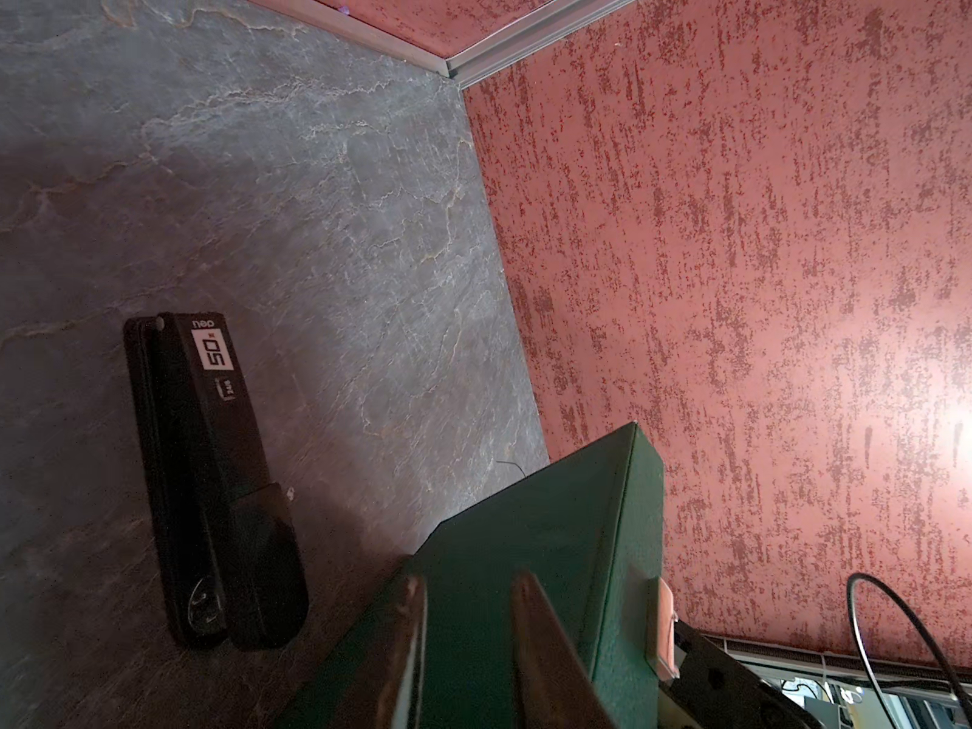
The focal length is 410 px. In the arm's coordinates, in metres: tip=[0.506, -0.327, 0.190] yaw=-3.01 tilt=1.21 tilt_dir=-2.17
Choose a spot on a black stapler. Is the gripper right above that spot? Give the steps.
Black stapler: pixel (226, 545)
Spot straight below the gripper: (115, 550)
Error right in the picture ≈ 0.021 m
Error up in the picture ≈ 0.002 m
Picture right, in the arm's axes = (cos(yaw), sin(yaw)) = (cos(-3.01), sin(-3.01)) = (-0.991, -0.131)
Picture up, in the arm's axes = (-sin(yaw), cos(yaw)) = (0.131, -0.991)
Move = error right * picture right + error up * picture up = 0.021 * (-0.991, -0.131) + 0.002 * (0.131, -0.991) = (-0.021, -0.005) m
New position = tip + move = (0.506, -0.327) + (-0.021, -0.005) = (0.485, -0.332) m
Distance to move = sqrt((-0.021)^2 + (-0.005)^2) = 0.022 m
Lined up (within 0.02 m)? 0.022 >= 0.02, so no
